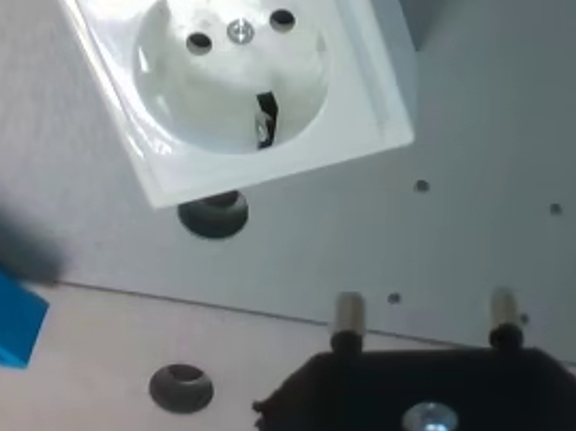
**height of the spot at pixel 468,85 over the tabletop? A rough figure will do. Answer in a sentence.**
It's 0 mm up.

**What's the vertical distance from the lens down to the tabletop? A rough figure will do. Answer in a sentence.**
It's 291 mm up.

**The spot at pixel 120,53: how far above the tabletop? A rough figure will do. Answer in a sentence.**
It's 49 mm up.

